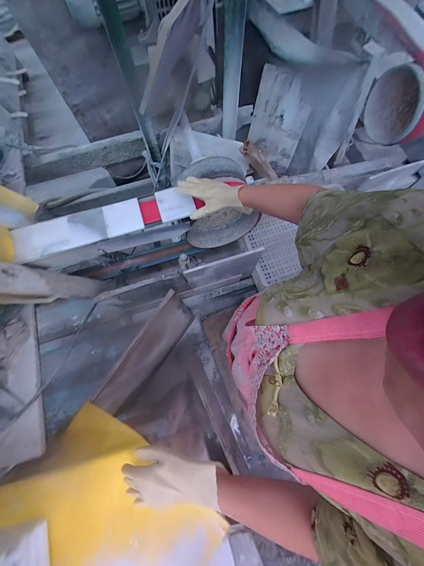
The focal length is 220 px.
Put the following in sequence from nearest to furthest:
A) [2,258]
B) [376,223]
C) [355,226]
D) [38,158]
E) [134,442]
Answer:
[376,223] < [355,226] < [134,442] < [2,258] < [38,158]

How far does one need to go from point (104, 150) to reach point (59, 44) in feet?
1.17

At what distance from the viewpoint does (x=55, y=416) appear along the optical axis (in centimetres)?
118.8

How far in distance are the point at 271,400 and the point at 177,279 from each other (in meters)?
0.64

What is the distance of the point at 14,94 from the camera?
153.4cm

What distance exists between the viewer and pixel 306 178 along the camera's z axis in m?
1.18

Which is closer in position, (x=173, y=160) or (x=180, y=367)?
(x=173, y=160)

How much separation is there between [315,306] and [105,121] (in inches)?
57.69

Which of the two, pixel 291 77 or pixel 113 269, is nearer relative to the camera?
pixel 113 269

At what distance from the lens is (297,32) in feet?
3.22

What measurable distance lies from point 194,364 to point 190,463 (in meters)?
0.93

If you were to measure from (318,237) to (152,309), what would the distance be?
3.328 ft

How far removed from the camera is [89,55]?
91.4 cm

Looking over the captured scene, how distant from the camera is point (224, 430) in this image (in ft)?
3.21

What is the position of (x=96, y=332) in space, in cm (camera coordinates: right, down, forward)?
(-67.5, 28.9, 131.1)

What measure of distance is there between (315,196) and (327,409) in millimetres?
297

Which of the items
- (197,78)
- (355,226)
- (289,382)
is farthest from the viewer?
(197,78)

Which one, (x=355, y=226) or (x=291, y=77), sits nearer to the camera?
(x=355, y=226)

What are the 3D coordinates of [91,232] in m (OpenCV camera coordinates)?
(-0.327, -0.136, 0.608)

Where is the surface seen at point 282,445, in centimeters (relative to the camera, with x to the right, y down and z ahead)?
(7.3, 16.7, 23.1)

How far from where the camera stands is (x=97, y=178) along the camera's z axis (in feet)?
5.25

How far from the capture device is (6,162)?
74.8cm

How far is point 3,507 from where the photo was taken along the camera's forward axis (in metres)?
0.45
